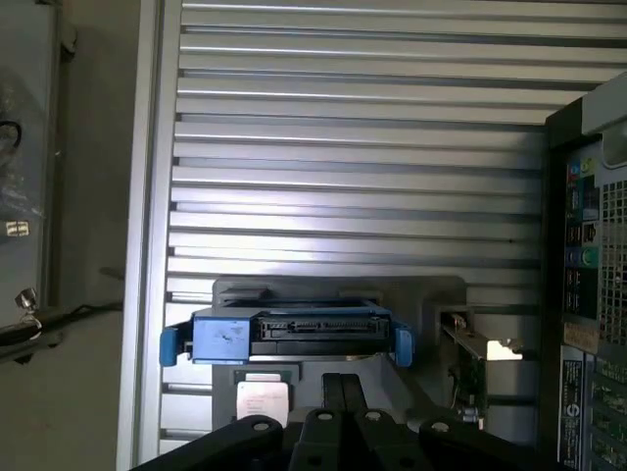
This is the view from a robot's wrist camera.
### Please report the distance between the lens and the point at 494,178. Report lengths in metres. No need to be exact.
Roughly 0.33 metres from the viewpoint.

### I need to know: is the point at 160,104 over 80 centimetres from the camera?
No.

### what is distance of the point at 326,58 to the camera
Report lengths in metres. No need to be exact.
Roughly 0.34 metres.

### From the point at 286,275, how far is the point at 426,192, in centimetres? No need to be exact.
I get 14 centimetres.

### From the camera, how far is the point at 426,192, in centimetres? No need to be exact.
Roughly 34 centimetres from the viewpoint.

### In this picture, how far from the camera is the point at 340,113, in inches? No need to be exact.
The point at 340,113 sits about 13 inches away.

